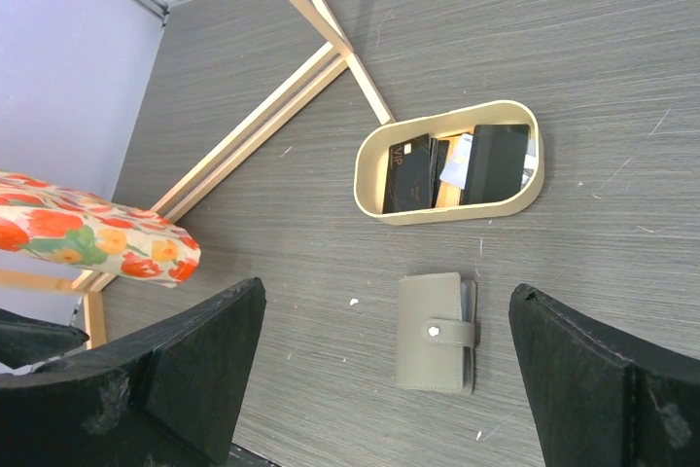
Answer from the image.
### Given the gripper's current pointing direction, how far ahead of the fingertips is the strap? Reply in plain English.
3.7 inches along the approach axis.

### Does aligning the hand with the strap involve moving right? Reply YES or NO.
YES.

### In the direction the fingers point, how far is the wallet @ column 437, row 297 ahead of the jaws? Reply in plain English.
The wallet @ column 437, row 297: 4.9 inches.

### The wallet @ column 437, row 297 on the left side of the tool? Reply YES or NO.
NO.

